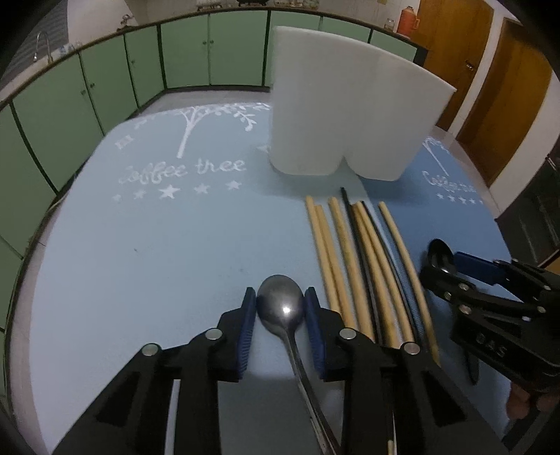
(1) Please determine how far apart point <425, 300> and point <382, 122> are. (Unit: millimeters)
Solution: 145
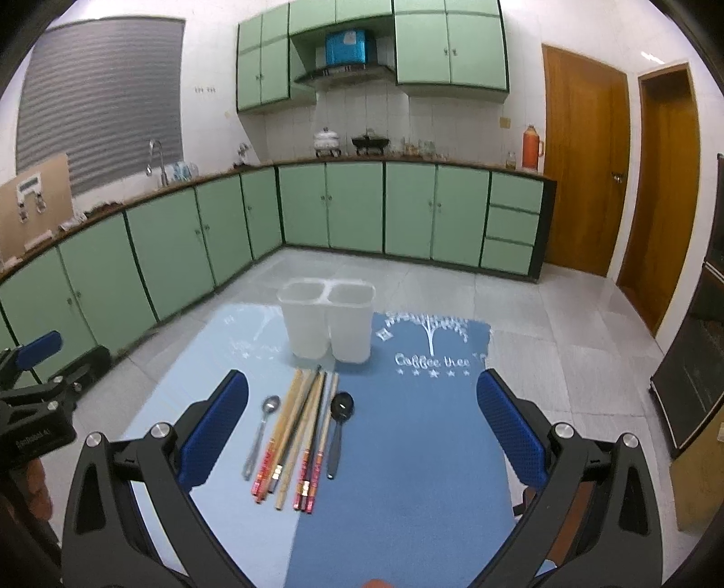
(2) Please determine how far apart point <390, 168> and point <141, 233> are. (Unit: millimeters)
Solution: 1645
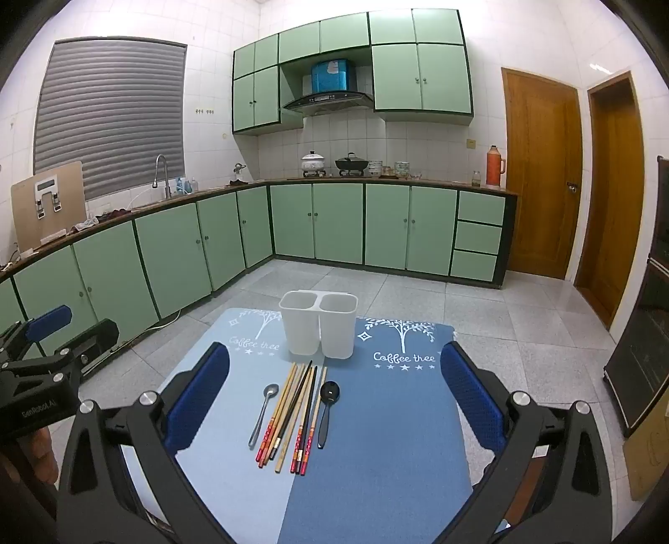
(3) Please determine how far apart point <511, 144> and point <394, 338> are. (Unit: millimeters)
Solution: 2305
